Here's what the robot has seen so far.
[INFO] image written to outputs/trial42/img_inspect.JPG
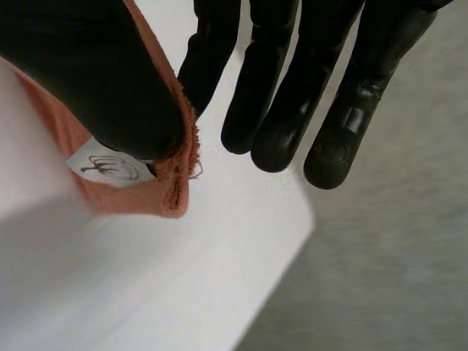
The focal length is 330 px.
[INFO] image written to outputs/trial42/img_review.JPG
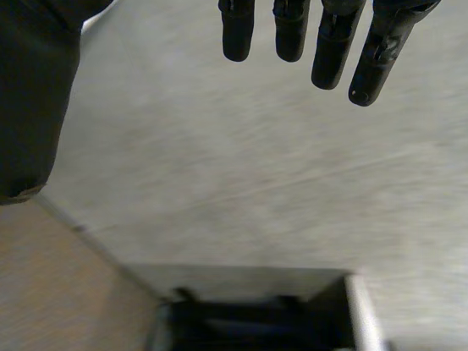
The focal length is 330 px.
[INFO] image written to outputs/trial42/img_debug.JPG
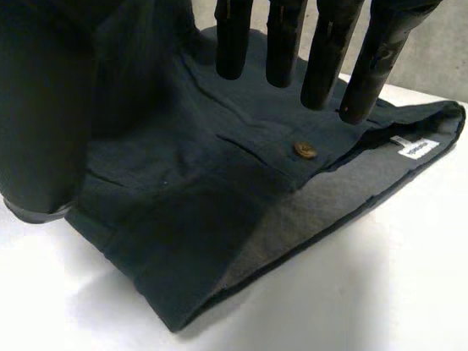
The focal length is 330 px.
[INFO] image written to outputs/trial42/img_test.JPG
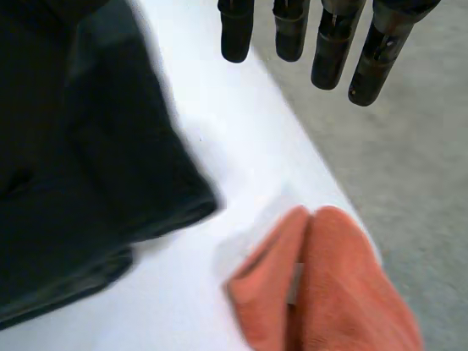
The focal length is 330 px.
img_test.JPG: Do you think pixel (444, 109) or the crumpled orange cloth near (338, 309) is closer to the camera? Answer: the crumpled orange cloth near (338, 309)
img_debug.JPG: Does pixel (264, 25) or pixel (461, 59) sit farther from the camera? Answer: pixel (264, 25)
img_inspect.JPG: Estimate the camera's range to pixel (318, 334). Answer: 88.4 centimetres
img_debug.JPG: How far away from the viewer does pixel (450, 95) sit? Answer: 62.7 centimetres
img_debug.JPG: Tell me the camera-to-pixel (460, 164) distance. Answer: 30.5 centimetres
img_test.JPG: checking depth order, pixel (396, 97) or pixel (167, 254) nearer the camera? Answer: pixel (167, 254)
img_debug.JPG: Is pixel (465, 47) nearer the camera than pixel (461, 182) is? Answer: no
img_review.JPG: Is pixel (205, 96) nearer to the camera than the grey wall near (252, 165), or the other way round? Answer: pixel (205, 96)
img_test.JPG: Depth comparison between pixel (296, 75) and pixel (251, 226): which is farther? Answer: pixel (296, 75)
